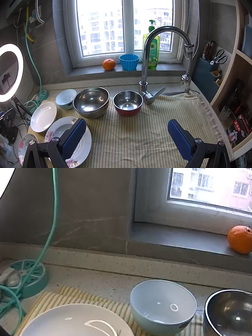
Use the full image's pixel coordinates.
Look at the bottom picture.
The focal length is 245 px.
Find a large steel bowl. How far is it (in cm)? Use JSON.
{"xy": [243, 325], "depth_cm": 37.7}
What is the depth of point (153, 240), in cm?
55.6
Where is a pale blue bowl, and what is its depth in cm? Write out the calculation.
Pixel: (163, 306)
Endpoints: (130, 297), (192, 318)
Apparent size = √((192 − 130)² + (318 − 297)²) = 65 px
True size ≈ 10.7 cm
Distance from the camera = focal length × true size / apparent size = 245 × 10.7 / 65 = 40.3 cm
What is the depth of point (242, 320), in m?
0.38
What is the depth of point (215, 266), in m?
0.55
